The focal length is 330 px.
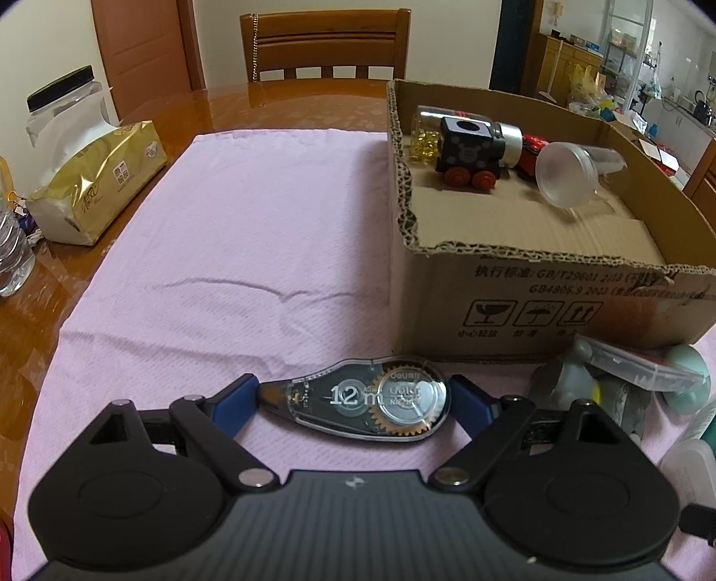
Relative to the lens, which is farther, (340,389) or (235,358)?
(235,358)

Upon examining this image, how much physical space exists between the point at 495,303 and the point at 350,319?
0.261ft

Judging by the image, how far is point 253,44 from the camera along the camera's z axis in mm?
557

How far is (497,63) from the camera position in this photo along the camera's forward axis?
2745 mm

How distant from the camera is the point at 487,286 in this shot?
0.12 metres

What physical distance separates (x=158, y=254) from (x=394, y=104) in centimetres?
20.0

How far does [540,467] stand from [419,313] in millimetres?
81

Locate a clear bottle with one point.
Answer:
(568,174)

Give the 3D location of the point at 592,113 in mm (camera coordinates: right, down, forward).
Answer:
(2381, -1874, 2287)

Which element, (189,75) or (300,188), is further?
(189,75)

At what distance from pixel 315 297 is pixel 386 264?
4.9 cm

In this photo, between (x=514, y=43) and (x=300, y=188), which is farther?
(x=514, y=43)

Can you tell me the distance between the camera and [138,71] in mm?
1066

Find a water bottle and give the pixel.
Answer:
[14, 255]

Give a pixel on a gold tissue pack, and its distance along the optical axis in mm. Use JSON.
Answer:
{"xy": [99, 179], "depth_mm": 206}

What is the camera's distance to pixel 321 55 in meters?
0.60

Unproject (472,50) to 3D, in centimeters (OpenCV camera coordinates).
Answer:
(68.6, -144.7, 142.9)

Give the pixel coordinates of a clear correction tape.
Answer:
[358,405]

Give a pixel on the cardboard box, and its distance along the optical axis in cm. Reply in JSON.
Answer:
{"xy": [537, 286], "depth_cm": 11.4}

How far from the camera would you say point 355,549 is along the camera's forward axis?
0.132ft

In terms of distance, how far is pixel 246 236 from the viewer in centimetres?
21.8

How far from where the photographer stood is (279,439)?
136 mm

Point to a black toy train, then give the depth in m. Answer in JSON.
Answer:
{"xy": [470, 152], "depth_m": 0.209}
